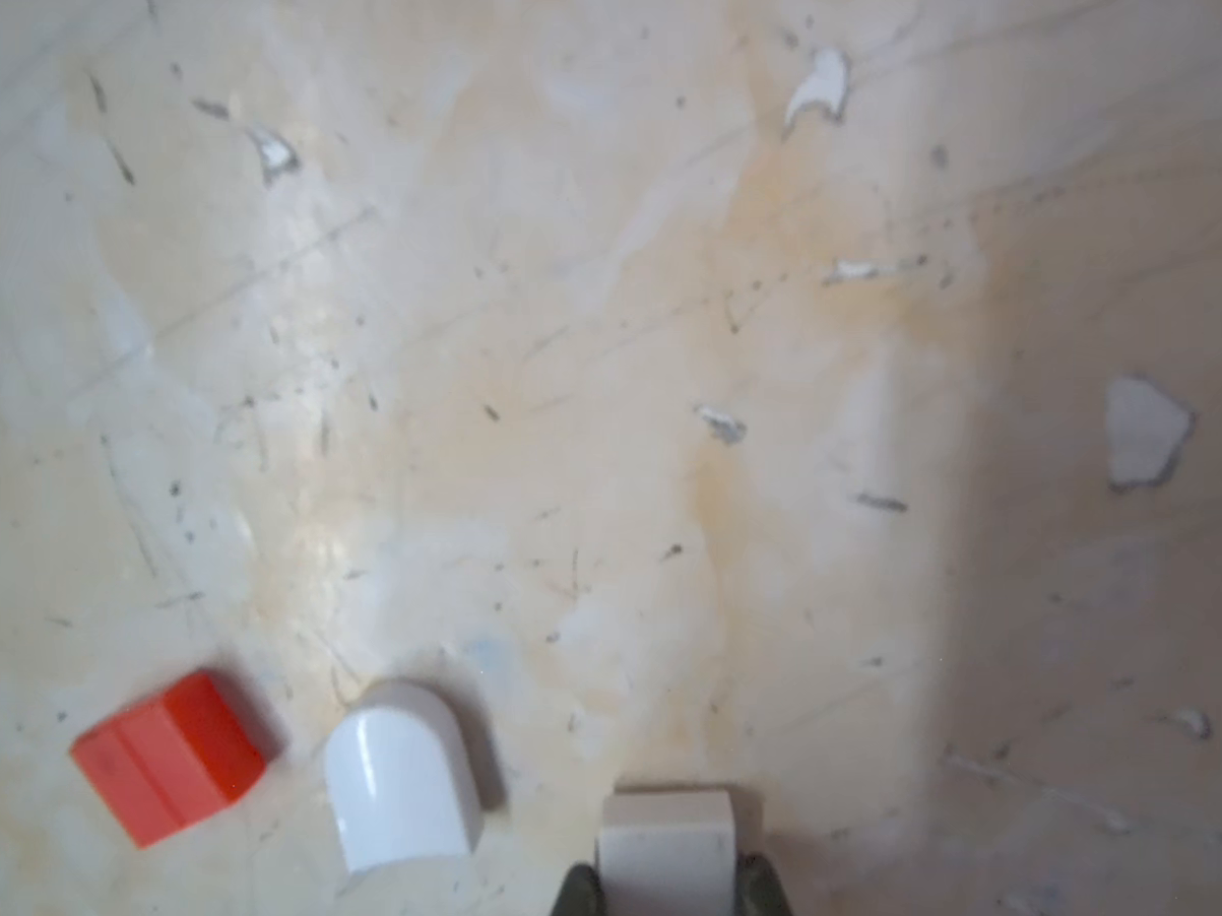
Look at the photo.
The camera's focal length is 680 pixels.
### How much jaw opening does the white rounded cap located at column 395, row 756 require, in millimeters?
~18 mm

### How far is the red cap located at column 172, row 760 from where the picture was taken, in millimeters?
~88 mm

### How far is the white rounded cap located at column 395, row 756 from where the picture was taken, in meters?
~0.088 m

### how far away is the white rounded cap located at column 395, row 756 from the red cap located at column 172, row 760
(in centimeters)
~2.8 cm

